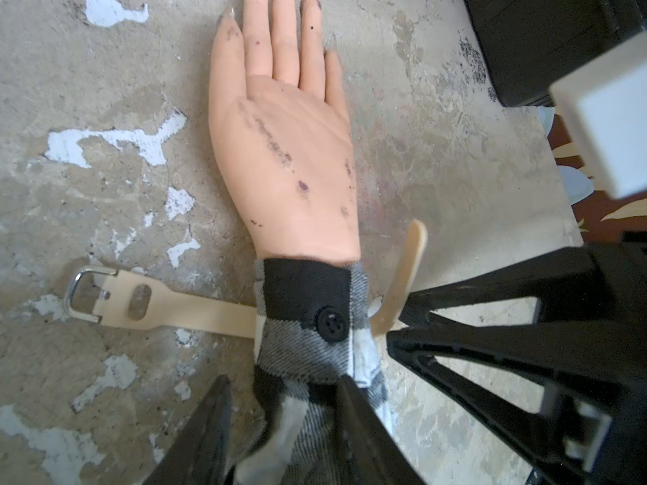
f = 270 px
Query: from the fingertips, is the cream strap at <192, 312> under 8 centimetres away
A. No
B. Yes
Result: B.
